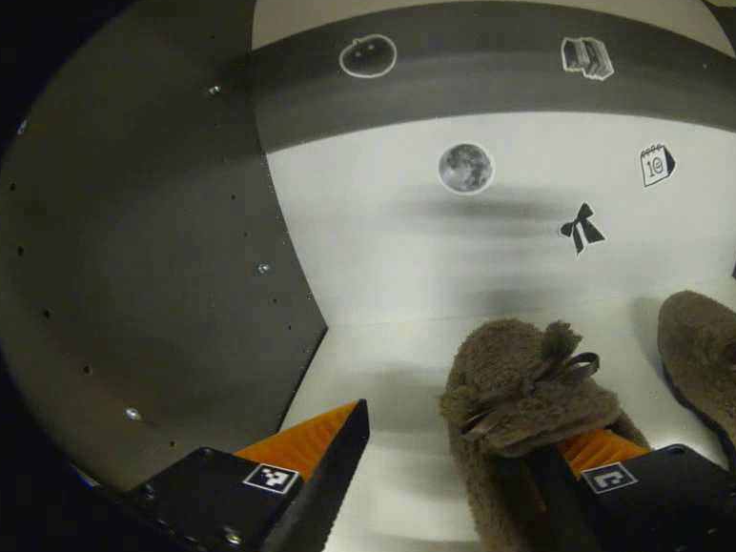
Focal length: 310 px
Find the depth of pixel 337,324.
Pixel 337,324 has a depth from the camera of 32.1 cm.
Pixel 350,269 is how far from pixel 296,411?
Pixel 350,269 lies at a distance from pixel 296,411 of about 15.1 cm.
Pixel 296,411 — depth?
The camera sees pixel 296,411 at a depth of 23.4 cm.
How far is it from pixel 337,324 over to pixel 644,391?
Measured in 3D, the distance from pixel 337,324 to pixel 644,391 is 29.3 cm.
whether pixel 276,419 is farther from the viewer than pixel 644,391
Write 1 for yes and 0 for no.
1
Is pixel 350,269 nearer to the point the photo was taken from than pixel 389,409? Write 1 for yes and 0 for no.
0
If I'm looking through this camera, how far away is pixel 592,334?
The camera sees pixel 592,334 at a depth of 20.7 cm.
